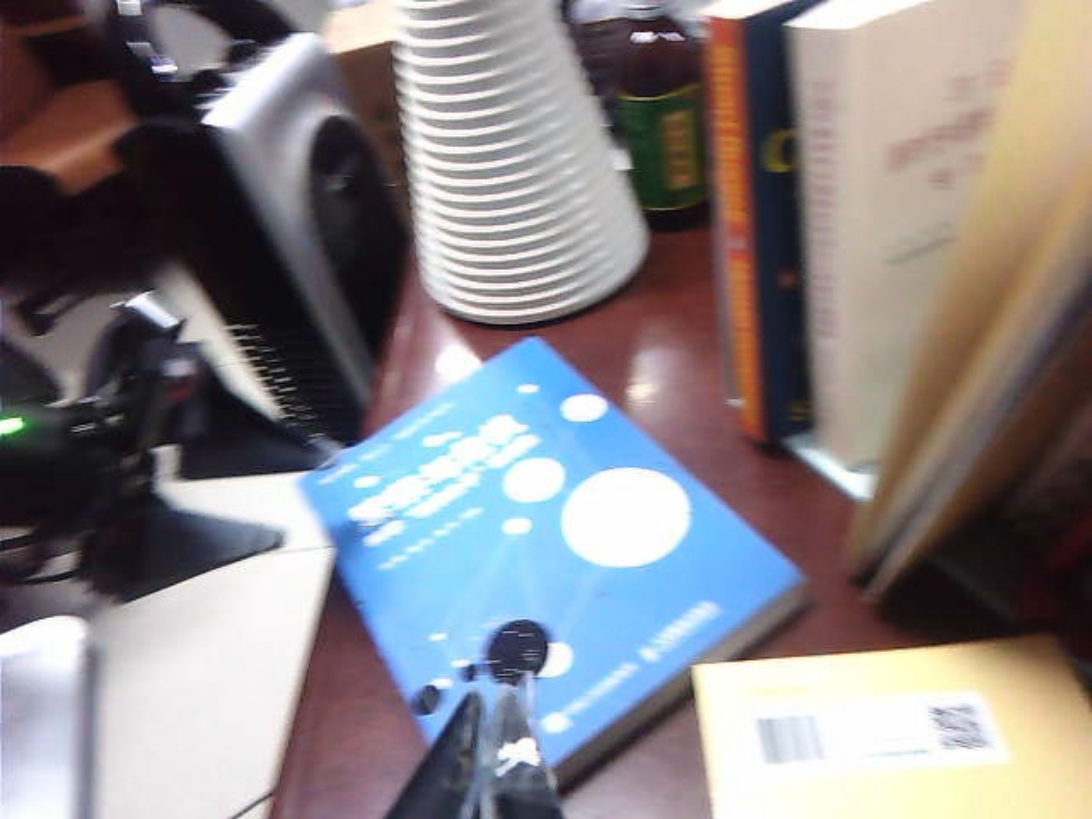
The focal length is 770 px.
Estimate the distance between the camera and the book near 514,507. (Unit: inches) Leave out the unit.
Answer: 16.2
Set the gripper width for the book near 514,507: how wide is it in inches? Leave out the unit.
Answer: 6.8
